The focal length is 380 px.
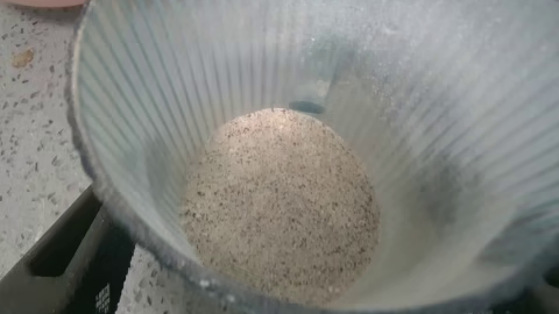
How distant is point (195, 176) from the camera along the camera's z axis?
15.9 cm

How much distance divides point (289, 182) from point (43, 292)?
108 mm

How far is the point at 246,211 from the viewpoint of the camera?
0.509 ft

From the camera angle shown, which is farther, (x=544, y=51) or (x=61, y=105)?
(x=61, y=105)

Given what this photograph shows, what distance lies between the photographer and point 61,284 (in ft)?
0.227

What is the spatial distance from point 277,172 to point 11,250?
113mm

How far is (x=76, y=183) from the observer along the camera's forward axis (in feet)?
0.520

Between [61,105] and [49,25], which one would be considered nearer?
[61,105]

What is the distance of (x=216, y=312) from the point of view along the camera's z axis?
0.458 ft

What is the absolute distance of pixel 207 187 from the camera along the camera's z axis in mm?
158

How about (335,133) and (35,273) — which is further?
(335,133)

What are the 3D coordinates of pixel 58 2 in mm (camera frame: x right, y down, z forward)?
(-104, -73, 176)

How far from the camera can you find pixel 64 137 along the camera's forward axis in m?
0.168

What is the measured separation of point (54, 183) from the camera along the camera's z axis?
15.8cm

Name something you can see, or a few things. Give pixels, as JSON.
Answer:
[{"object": "cup", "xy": [355, 73]}]

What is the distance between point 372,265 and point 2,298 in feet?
0.401

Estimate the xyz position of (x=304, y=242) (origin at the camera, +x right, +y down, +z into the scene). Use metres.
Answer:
(0.010, 0.035, 0.152)

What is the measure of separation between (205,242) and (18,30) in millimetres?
154
